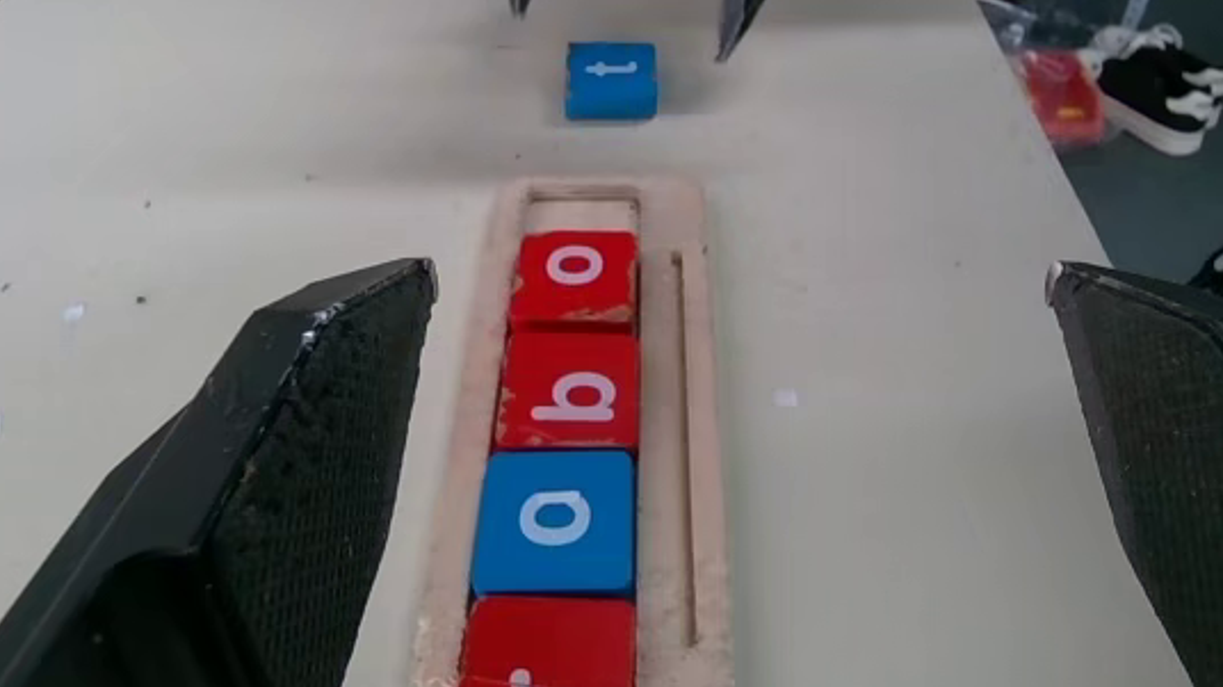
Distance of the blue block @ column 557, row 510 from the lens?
0.181 meters
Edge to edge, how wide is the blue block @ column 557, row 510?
0.030 meters
